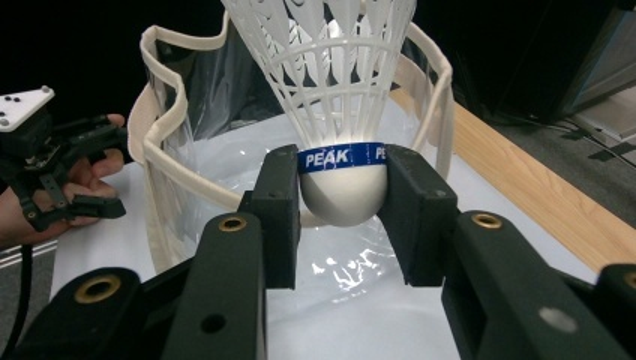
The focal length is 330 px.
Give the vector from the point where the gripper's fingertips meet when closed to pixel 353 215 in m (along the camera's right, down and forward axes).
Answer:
(0.002, 0.004, -0.011)

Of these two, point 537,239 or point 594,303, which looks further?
point 537,239

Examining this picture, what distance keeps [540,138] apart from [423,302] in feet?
4.81

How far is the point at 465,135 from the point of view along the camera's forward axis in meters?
0.48

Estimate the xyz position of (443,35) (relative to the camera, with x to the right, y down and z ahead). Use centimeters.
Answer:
(51.4, -59.1, 132.6)

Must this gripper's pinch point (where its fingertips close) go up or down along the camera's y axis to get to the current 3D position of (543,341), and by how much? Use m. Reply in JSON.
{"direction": "down", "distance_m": 0.016}

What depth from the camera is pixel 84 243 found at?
381mm

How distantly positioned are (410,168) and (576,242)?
37.1 cm

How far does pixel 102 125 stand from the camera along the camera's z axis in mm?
371

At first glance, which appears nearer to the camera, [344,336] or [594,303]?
[594,303]

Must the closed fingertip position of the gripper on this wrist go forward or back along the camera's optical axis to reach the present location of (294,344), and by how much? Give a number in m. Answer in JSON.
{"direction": "forward", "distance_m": 0.174}

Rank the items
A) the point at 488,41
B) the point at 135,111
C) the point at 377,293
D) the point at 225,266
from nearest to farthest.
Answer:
the point at 225,266, the point at 135,111, the point at 377,293, the point at 488,41

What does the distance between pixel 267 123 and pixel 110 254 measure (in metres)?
0.27

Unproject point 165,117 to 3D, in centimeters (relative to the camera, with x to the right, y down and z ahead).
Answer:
(-8.3, -3.4, 17.8)

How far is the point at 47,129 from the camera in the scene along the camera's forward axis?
12.74 inches

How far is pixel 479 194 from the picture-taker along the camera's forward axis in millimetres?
380

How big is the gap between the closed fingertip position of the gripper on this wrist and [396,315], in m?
0.23

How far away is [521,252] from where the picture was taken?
6.3 cm

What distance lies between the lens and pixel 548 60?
1287mm

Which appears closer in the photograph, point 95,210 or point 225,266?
point 225,266

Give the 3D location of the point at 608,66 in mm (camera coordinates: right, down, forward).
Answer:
(1198, -465, 1335)

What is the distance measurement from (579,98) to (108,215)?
1.76 metres

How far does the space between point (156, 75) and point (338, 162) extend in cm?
20.2

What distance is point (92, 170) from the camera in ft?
1.23

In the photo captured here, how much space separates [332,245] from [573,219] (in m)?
0.28

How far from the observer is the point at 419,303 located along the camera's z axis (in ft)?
0.99

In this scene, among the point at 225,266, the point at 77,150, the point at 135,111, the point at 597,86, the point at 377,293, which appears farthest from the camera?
the point at 597,86
